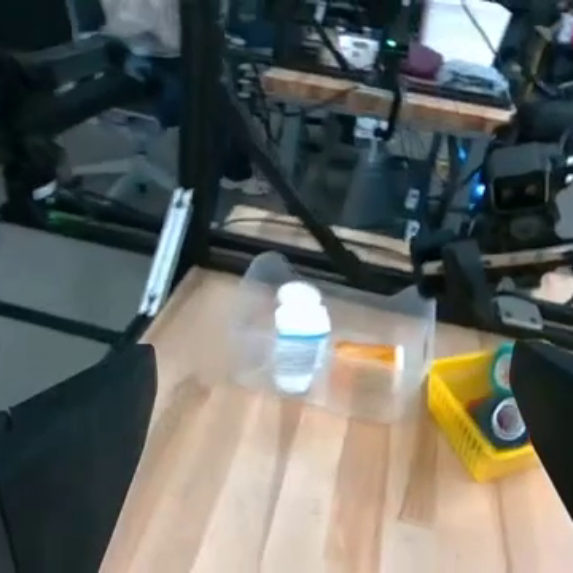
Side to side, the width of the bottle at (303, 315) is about 0.05 m.
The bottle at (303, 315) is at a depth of 0.48 m.
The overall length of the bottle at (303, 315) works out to 0.11 m.
